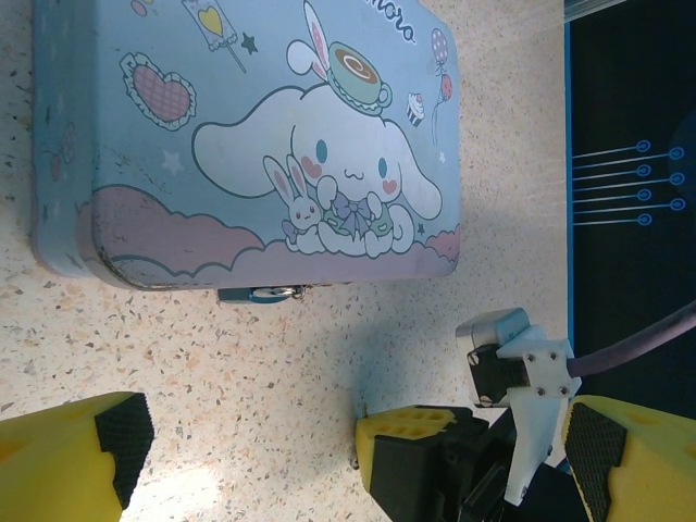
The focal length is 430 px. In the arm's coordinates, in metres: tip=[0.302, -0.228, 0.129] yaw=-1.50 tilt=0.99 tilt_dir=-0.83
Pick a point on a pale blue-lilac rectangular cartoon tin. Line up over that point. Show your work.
Pale blue-lilac rectangular cartoon tin: pixel (239, 131)
Going straight down, the gripper lands at: (130, 357)
Offset right in the image: about -0.003 m
Offset up in the image: about 0.074 m
Image right, in the arm's axes = (cos(yaw), sin(yaw)) = (cos(-1.50), sin(-1.50)) = (0.071, -0.997)
Image up, in the arm's axes = (-sin(yaw), cos(yaw)) = (0.997, 0.071)
Move = offset right * image right + offset up * image up = -0.003 * (0.071, -0.997) + 0.074 * (0.997, 0.071) = (0.074, 0.008) m
New position = tip + move = (0.302, -0.228) + (0.074, 0.008) = (0.376, -0.220) m
Length of the move = sqrt(0.074^2 + 0.008^2) = 0.074 m
Lined up already (within 0.02 m)? 0.074 >= 0.02, so no
